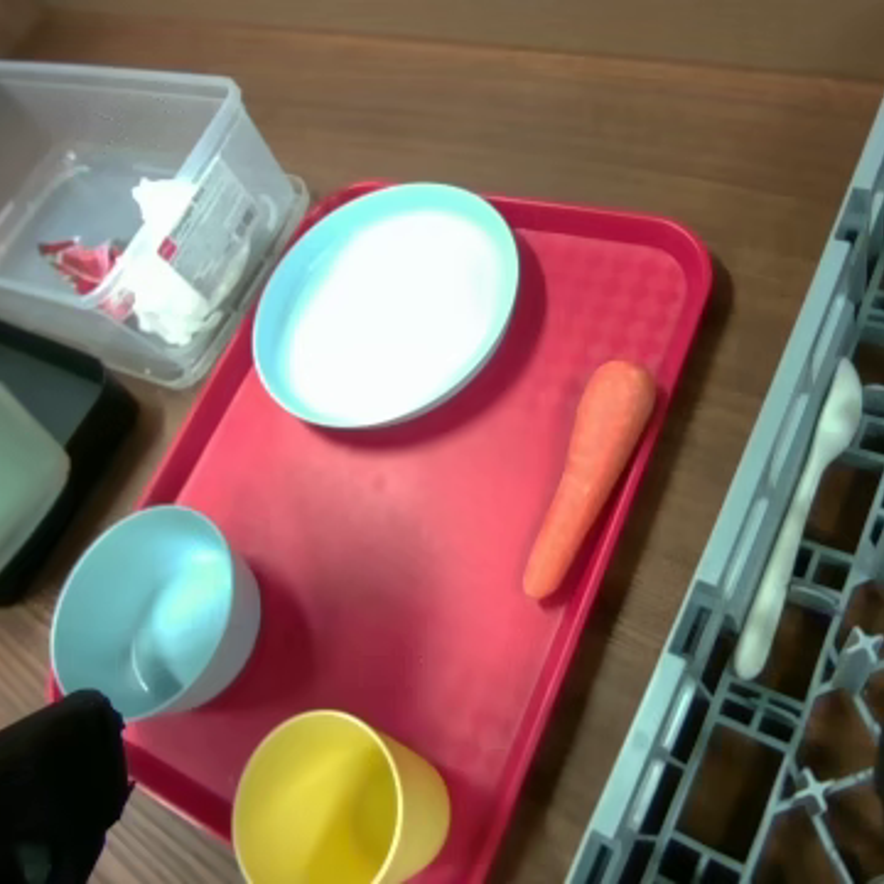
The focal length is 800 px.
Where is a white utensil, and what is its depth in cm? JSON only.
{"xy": [841, 408], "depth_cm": 36.4}
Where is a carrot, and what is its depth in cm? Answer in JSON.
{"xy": [617, 396], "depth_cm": 40.7}
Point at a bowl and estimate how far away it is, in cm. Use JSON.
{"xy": [158, 602], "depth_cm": 46.8}
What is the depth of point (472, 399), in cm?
47.7
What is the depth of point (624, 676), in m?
0.382
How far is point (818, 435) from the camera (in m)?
0.365
